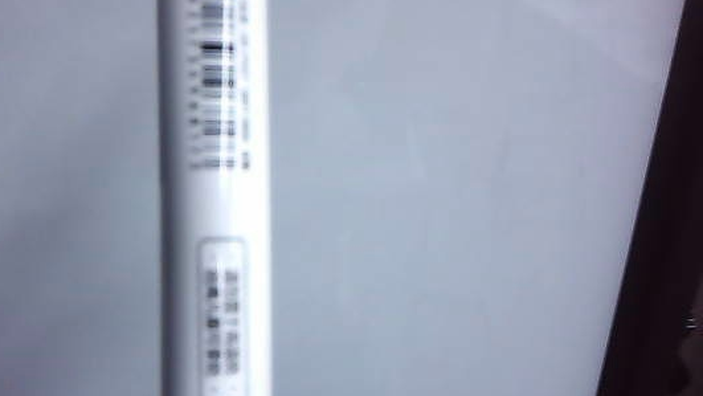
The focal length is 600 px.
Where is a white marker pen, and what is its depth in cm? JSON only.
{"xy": [213, 28], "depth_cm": 7.2}
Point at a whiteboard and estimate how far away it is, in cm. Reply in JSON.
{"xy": [471, 50], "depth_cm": 30.1}
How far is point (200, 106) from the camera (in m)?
0.072
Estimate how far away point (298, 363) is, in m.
0.430
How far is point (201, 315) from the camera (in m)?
0.073
